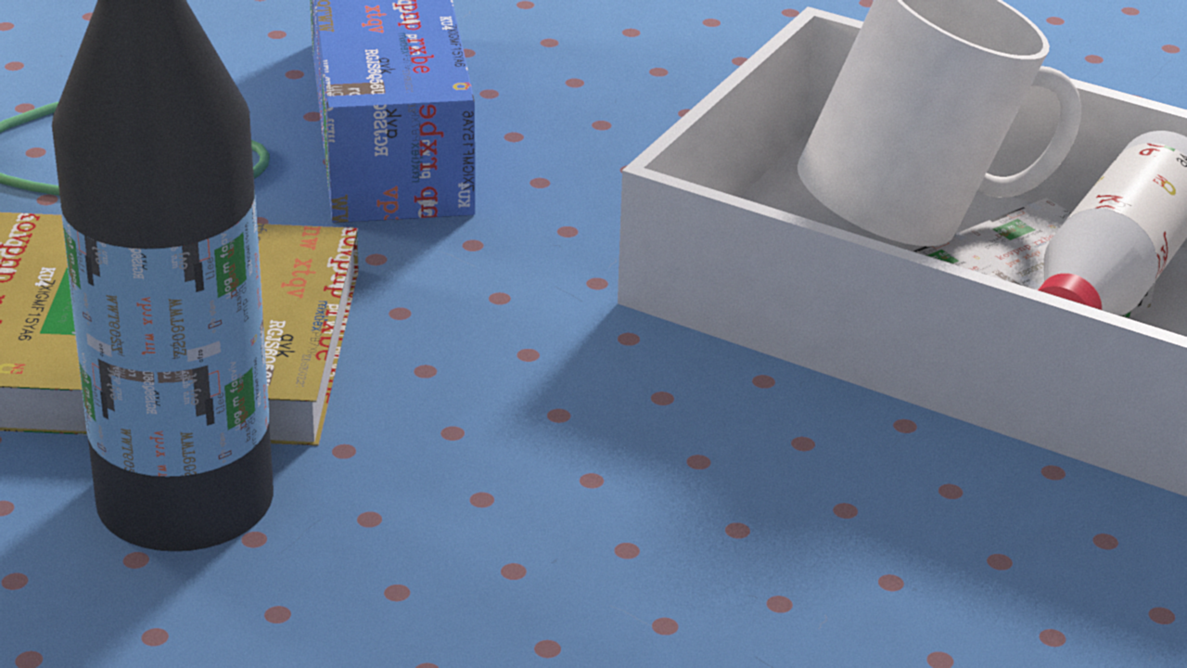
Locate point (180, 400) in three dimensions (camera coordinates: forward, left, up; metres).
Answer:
(0.970, 0.166, -0.027)

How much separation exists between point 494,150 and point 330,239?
15.4 cm

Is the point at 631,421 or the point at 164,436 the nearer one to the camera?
the point at 164,436

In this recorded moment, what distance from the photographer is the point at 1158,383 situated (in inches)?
40.96

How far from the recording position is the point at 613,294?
46.55 inches

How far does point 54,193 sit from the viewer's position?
124.3 centimetres

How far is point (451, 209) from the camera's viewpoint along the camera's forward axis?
1.235m

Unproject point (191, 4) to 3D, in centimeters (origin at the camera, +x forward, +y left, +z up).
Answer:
(142.7, 23.7, 19.4)

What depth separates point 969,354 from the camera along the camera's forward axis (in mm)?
1084

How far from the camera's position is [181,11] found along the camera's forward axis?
2.977ft

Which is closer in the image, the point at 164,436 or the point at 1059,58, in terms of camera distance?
the point at 164,436

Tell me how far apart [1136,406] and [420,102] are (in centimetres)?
38.3

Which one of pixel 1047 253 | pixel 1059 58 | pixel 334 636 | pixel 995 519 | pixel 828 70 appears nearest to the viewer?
pixel 334 636

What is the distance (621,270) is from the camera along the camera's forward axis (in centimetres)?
116.4

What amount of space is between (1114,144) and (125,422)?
1.727ft

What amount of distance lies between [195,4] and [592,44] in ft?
0.779

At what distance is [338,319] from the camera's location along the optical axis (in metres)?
1.142

